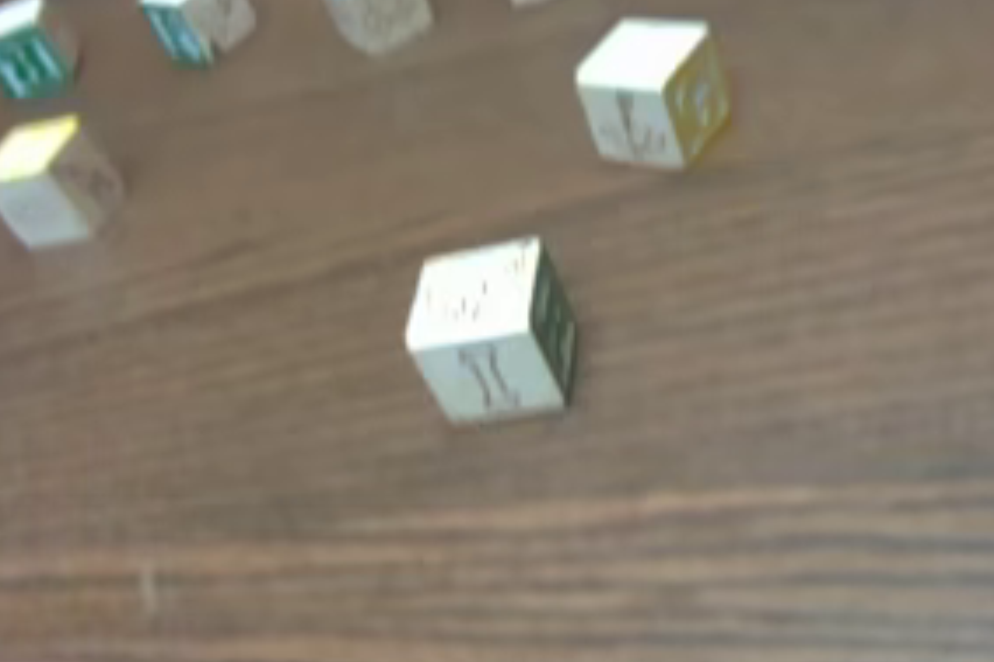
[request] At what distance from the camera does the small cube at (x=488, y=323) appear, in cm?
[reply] 25.7
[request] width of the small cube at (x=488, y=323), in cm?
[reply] 4.0
